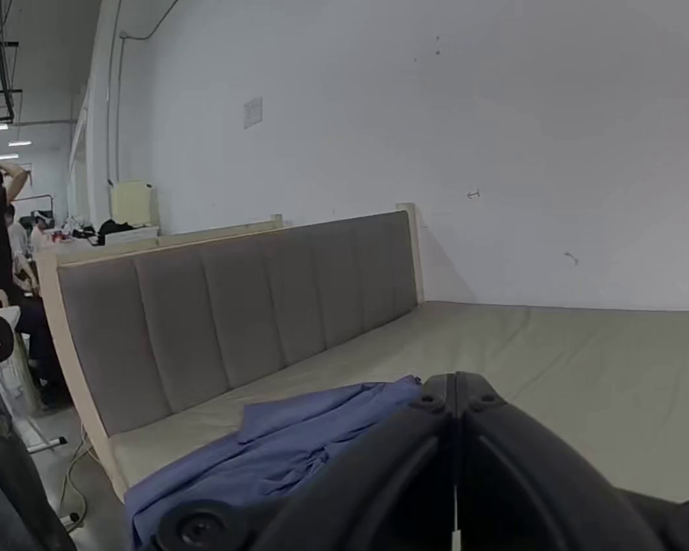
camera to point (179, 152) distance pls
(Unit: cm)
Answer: 305 cm.
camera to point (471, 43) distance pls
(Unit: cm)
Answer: 105 cm.
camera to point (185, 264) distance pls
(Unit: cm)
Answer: 80 cm.
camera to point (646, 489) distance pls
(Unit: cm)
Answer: 32 cm.
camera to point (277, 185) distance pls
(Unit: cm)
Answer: 200 cm.
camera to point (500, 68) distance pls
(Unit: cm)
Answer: 100 cm.
